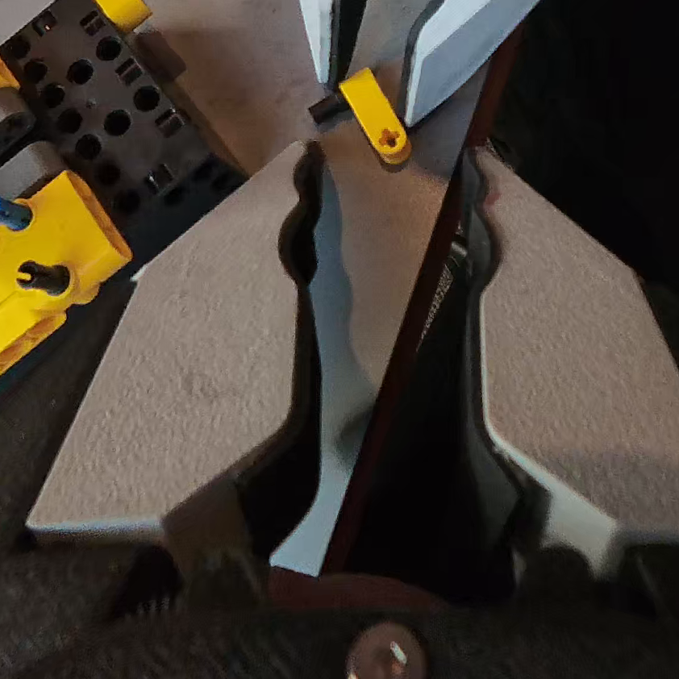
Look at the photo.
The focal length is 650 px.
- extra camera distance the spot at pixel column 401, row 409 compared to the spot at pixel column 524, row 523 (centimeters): 8
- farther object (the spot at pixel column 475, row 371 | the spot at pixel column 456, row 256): spot at pixel column 456, row 256
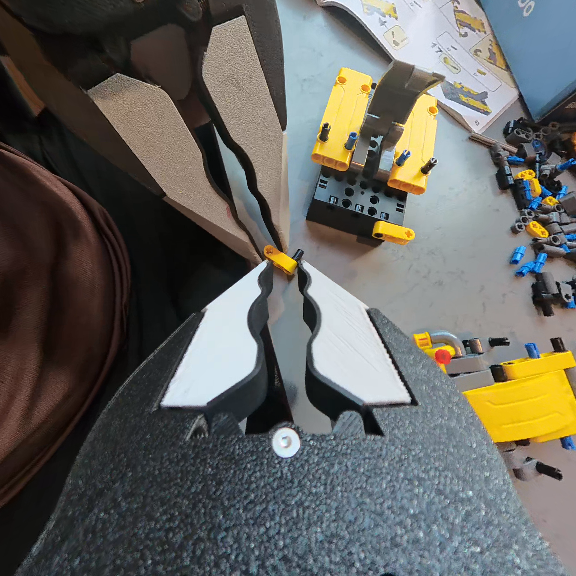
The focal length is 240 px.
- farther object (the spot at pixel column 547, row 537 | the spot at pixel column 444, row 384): spot at pixel column 547, row 537
